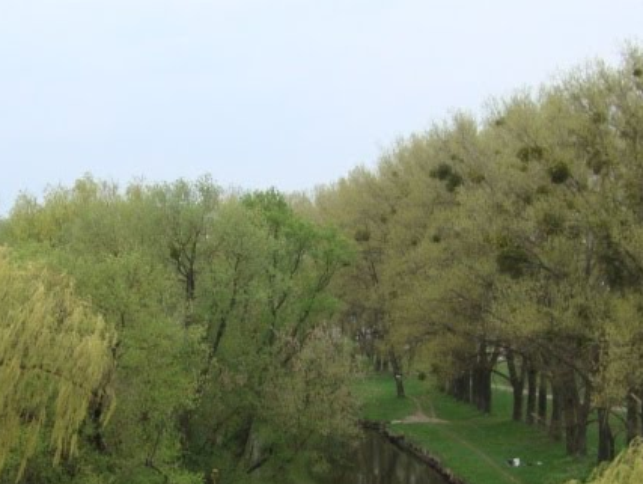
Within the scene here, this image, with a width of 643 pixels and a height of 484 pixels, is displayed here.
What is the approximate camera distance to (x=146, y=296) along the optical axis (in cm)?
2575

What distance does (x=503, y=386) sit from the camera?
6623cm

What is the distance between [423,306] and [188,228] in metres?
12.9

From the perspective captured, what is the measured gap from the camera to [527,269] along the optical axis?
3464 cm

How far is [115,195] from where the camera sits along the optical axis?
37484 millimetres

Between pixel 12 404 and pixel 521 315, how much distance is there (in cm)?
1765

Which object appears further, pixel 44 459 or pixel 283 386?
pixel 283 386

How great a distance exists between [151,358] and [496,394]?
38.8 metres

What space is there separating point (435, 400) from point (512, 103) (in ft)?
74.8

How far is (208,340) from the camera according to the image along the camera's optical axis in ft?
101

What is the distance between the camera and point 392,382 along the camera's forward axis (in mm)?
64367

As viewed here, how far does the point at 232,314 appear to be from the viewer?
31223 millimetres

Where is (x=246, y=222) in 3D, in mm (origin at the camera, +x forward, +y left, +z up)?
(32203, 2249, 556)

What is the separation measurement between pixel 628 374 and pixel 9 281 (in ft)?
50.8

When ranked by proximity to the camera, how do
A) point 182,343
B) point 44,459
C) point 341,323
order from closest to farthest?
1. point 44,459
2. point 182,343
3. point 341,323

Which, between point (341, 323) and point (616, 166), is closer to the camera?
point (616, 166)

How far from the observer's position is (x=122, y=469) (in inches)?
900

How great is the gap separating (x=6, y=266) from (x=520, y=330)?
16853 mm

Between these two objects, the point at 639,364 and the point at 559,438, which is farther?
the point at 559,438

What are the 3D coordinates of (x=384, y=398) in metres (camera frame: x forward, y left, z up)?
(58.75, -3.36, -8.48)

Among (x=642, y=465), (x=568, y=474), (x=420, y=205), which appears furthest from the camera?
(x=420, y=205)

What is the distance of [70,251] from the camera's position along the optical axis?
28535mm

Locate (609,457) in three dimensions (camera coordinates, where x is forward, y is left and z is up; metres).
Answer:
(33.55, -8.61, -6.55)
